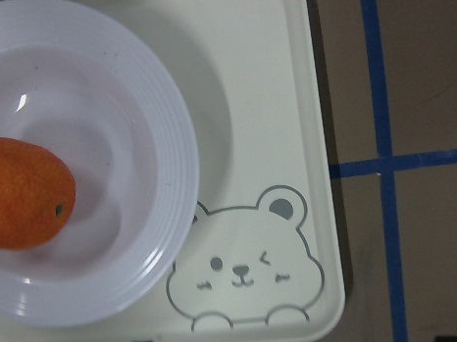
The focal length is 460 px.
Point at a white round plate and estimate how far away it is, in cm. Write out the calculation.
Position in the image: (45, 72)
Edge pixels: (70, 2), (70, 325)
Apparent span = 325 - 2 = 323 px
Actual span ≈ 22.0 cm
Distance from the camera = focal length · actual span / apparent span = 460 · 22.0 / 323 = 31.3 cm
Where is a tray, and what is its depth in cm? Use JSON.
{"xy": [254, 279], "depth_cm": 32.5}
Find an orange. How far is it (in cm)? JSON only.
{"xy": [8, 189], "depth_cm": 26.3}
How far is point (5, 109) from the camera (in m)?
0.32
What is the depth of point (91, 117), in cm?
32.3
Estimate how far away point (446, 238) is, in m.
0.31
